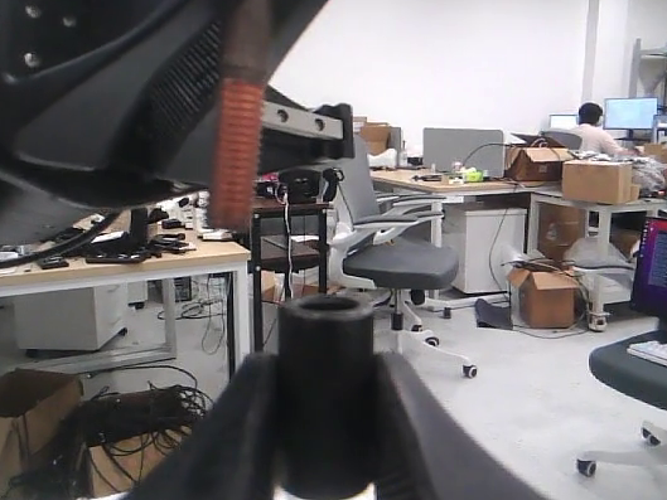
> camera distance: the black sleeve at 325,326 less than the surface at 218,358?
yes
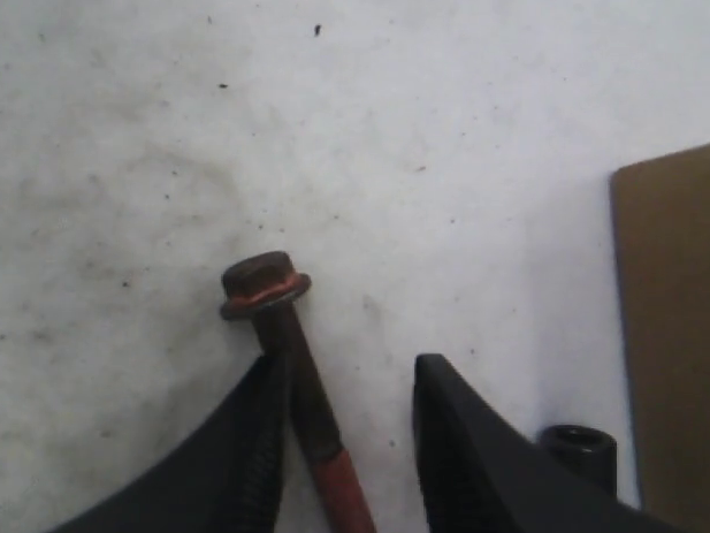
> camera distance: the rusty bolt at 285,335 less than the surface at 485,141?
yes
